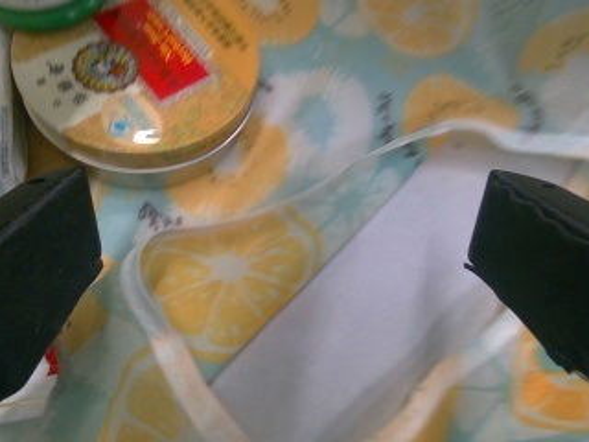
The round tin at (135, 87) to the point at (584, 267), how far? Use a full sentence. As the crow flies, the round tin at (135, 87) to the point at (584, 267) is 109 mm.
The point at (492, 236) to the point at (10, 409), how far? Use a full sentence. As the crow flies, the point at (492, 236) to the point at (10, 409) is 116 mm.
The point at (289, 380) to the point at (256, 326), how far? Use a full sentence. As the crow flies, the point at (289, 380) to the point at (256, 326) is 17 mm.
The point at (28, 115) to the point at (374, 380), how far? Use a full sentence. As the crow flies, the point at (28, 115) to the point at (374, 380) is 128 mm.
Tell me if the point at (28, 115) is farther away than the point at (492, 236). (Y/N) Y
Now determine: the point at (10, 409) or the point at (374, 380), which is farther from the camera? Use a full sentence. Between the point at (10, 409) and the point at (374, 380), the one lying at greater depth is the point at (374, 380).
